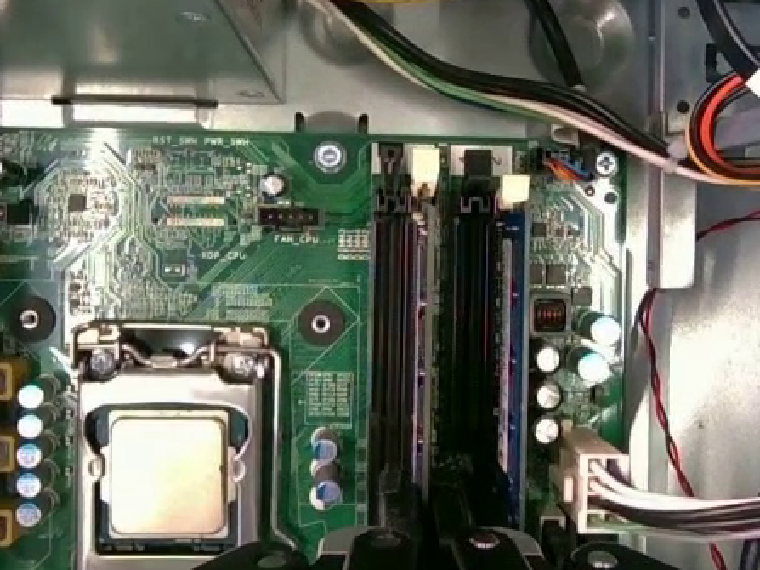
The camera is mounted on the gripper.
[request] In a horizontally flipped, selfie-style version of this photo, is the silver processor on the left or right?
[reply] Right.
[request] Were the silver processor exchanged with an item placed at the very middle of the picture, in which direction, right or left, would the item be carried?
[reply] Left.
